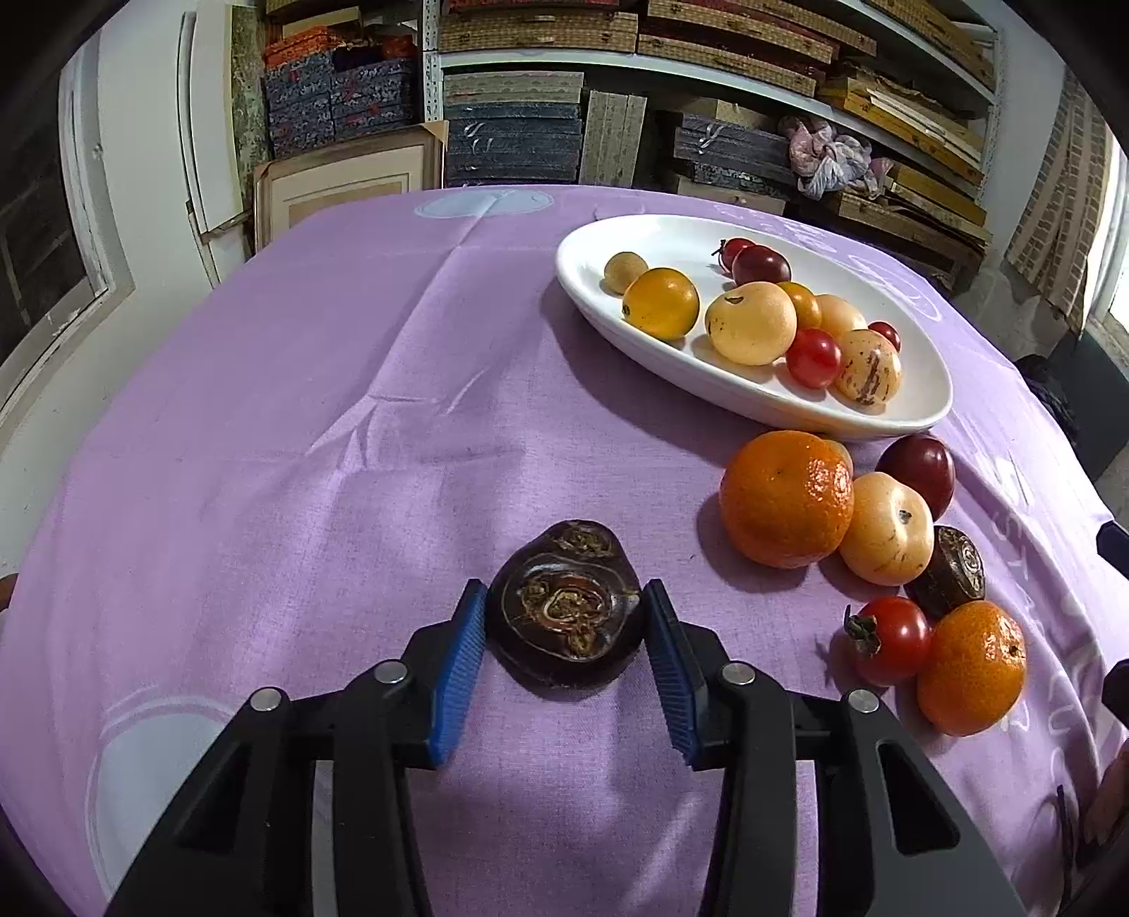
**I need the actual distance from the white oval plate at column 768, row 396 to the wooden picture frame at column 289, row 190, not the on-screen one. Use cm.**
144.3 cm

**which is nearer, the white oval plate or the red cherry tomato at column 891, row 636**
the red cherry tomato

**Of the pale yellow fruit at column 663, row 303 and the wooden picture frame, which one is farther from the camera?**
the wooden picture frame

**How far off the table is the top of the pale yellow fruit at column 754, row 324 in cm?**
4.9 cm

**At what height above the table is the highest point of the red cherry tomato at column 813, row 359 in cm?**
3.7 cm

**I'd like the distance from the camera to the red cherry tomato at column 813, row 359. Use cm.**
18.0 cm

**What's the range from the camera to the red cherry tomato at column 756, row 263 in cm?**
23.9 cm

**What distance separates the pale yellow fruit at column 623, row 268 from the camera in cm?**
23.2 cm

